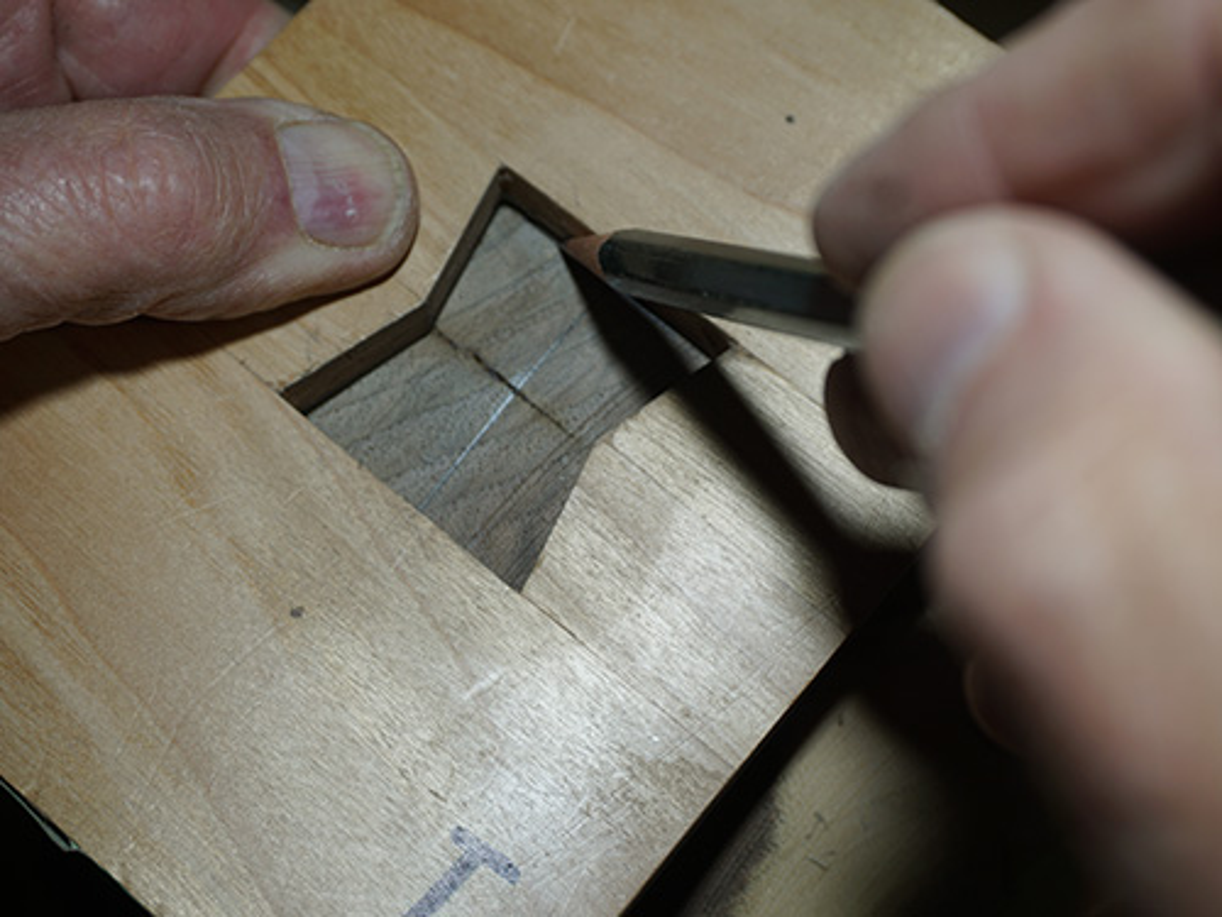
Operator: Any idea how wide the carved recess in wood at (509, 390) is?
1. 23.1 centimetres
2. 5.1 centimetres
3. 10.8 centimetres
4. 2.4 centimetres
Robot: 4. 2.4 centimetres
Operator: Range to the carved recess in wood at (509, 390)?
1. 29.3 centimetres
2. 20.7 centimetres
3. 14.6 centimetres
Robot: 3. 14.6 centimetres
